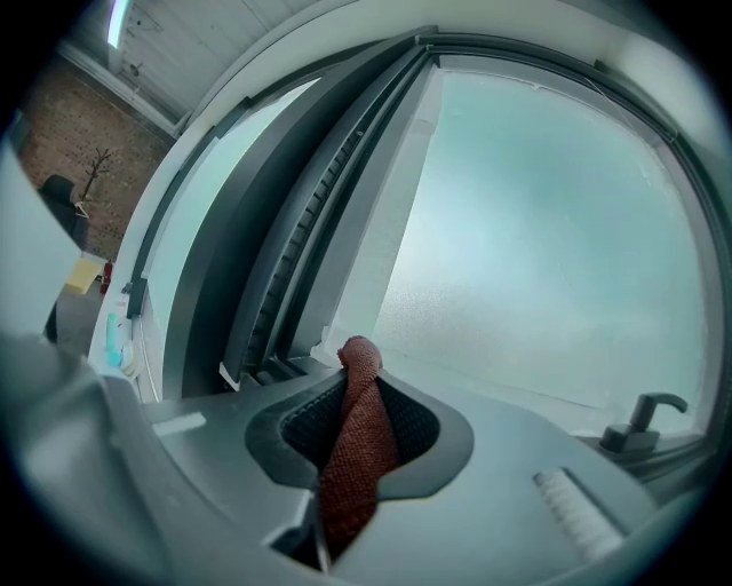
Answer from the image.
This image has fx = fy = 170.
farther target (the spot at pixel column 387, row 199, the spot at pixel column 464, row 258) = spot at pixel column 387, row 199
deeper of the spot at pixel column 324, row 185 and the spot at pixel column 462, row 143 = spot at pixel column 462, row 143
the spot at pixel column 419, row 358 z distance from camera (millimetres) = 151
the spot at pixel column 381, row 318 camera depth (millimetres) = 171
